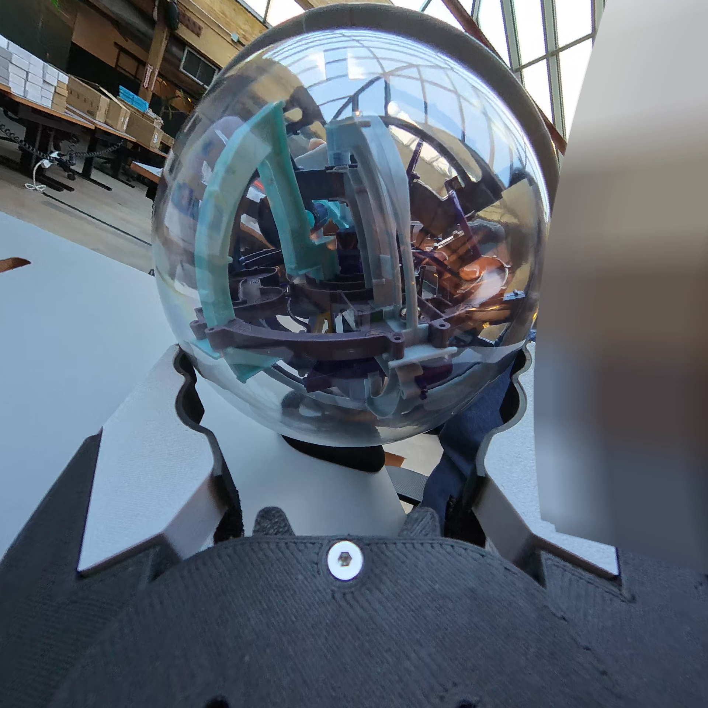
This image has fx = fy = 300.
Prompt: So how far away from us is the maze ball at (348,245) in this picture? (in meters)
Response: 0.088

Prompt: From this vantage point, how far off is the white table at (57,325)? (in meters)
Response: 0.370

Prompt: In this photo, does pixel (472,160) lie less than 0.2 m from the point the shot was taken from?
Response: Yes

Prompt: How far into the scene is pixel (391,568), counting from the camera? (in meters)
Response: 0.049

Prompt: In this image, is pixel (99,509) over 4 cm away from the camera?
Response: Yes

